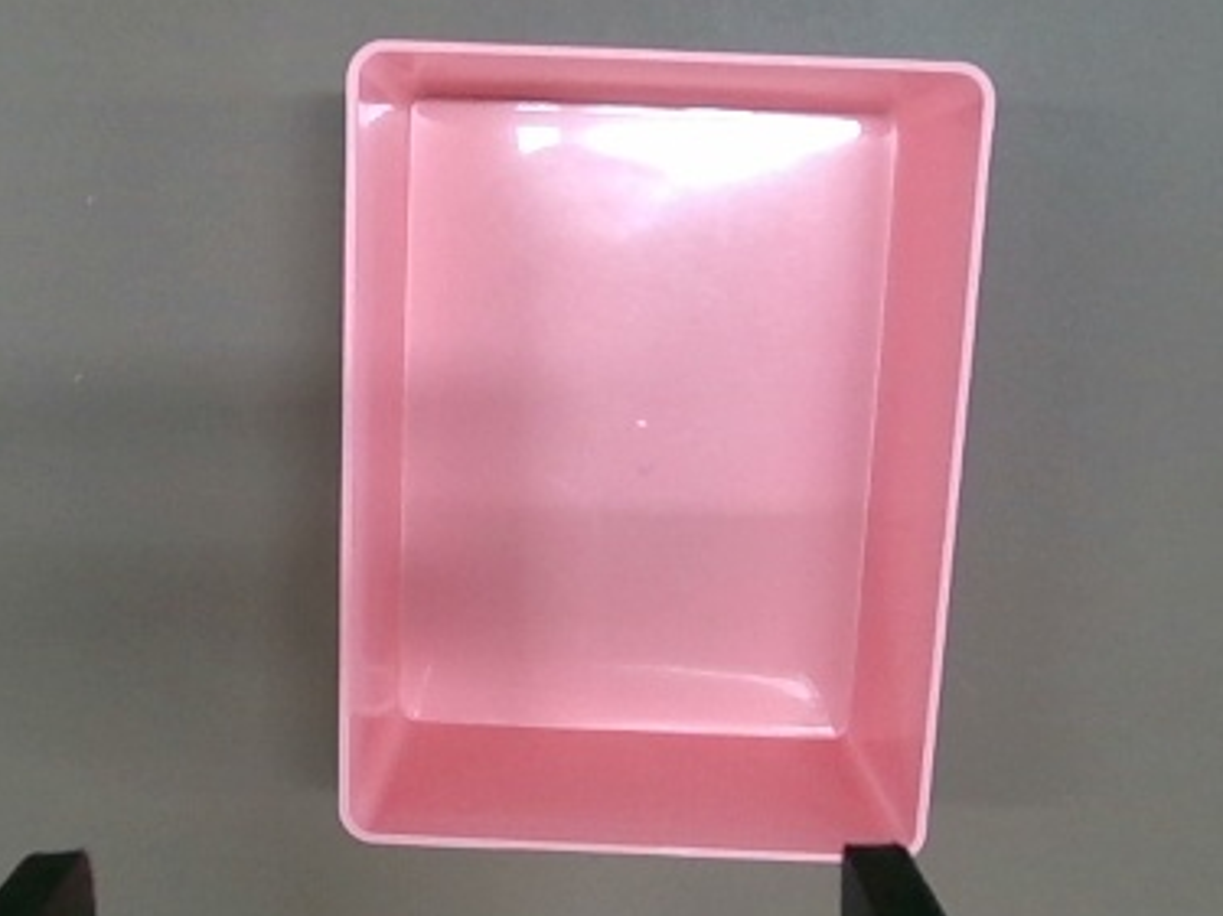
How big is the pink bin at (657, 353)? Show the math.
True size: about 32.0 cm
Edge pixels: (640, 848), (670, 53)
Apparent size = sqrt((670 - 640)^2 + (848 - 53)^2) = 796 px
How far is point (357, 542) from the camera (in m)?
0.512
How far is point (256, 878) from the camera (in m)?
0.630
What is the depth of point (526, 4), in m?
0.558
